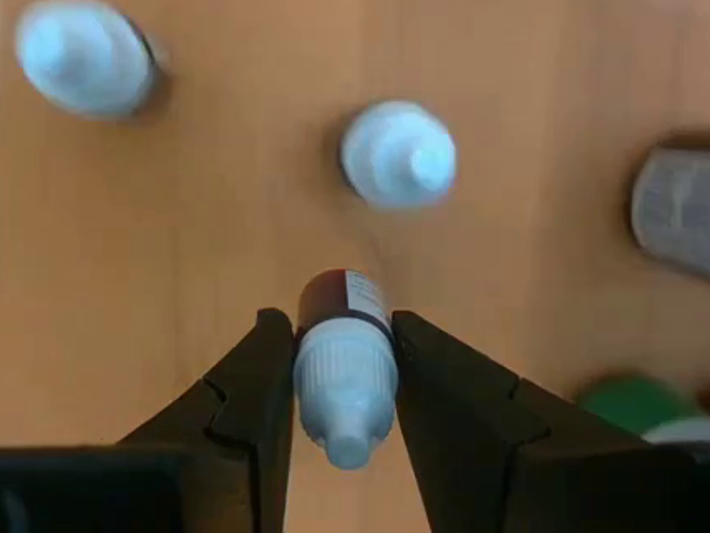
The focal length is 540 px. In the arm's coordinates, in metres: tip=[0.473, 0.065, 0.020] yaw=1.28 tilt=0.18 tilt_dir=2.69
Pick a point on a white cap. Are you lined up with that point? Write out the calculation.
White cap: pixel (342, 382)
Where the gripper would land: (342, 328)
Offset right in the image ~ -0.003 m
Offset up in the image ~ -0.001 m
Image right, in the arm's axes = (cos(yaw), sin(yaw)) = (cos(1.28), sin(1.28)) = (0.287, 0.958)
Image up, in the arm's axes = (-sin(yaw), cos(yaw)) = (-0.958, 0.287)
Move = offset right * image right + offset up * image up = -0.003 * (0.287, 0.958) + (-0.001) * (-0.958, 0.287) = (0.000, -0.003) m
Goal = tip + move = (0.473, 0.065) + (0.000, -0.003) = (0.473, 0.062) m
Length of the move = sqrt(0.000**2 + (-0.003)**2) = 0.003 m
Lined up (within 0.02 m)? 0.003 < 0.02, so yes
